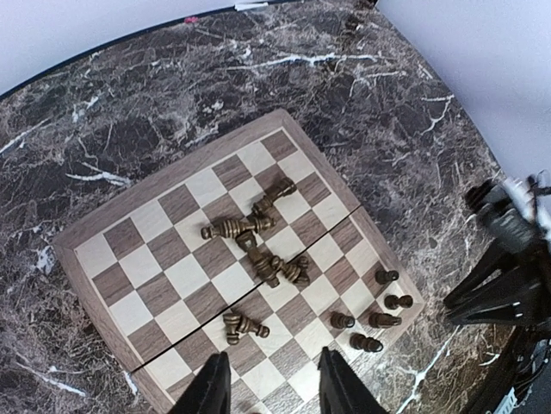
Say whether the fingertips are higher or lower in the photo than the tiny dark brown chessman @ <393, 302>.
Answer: Lower
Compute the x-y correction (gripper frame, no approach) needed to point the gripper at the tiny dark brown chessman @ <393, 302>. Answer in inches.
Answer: Right: 4.9 in / down: 4.5 in
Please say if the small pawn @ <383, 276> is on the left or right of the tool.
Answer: Right
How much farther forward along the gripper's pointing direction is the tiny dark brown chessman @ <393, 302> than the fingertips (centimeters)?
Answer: 15.2 cm
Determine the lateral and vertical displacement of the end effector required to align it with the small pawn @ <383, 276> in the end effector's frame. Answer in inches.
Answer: Right: 4.5 in / down: 3.6 in
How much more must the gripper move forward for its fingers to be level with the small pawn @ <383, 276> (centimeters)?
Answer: 16.8 cm
